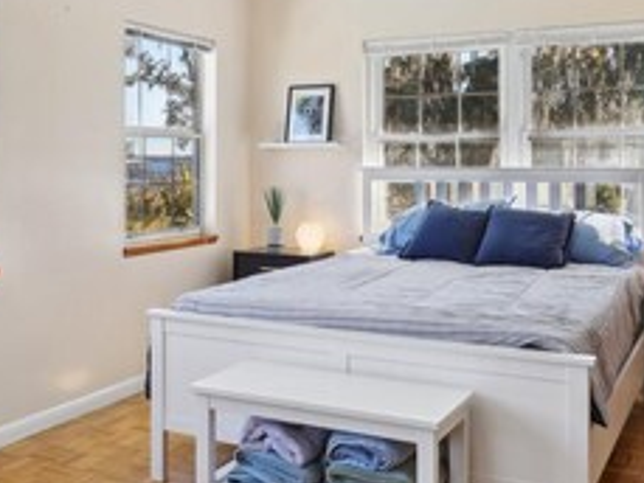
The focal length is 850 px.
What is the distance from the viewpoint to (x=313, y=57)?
5.31 metres

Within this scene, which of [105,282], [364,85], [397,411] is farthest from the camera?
[364,85]

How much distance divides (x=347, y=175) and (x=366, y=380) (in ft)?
8.37

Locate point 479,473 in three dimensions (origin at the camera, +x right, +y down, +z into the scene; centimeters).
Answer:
(49, 72, 280)

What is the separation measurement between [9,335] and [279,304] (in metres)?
1.33

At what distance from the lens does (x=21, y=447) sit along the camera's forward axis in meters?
3.70

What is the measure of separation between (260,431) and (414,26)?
2.99m

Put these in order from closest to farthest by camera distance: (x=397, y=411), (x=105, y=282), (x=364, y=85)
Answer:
(x=397, y=411) < (x=105, y=282) < (x=364, y=85)

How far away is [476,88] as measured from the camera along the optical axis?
495cm

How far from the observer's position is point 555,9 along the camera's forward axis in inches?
184

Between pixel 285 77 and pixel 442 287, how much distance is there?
2.38m

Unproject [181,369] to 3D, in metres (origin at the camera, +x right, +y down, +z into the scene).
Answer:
(-0.55, 0.48, 3.30)

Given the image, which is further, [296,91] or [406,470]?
[296,91]

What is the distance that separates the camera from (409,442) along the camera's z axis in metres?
2.57

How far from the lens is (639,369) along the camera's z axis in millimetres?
4057

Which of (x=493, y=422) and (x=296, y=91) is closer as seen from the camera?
(x=493, y=422)

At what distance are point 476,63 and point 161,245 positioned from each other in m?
2.10

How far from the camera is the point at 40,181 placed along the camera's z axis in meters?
3.83

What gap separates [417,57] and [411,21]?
22 cm

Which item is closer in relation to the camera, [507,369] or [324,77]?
[507,369]

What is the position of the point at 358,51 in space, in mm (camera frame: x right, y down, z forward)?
(217, -1183, 5184)

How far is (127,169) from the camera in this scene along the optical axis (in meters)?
4.51

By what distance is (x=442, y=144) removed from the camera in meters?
5.07
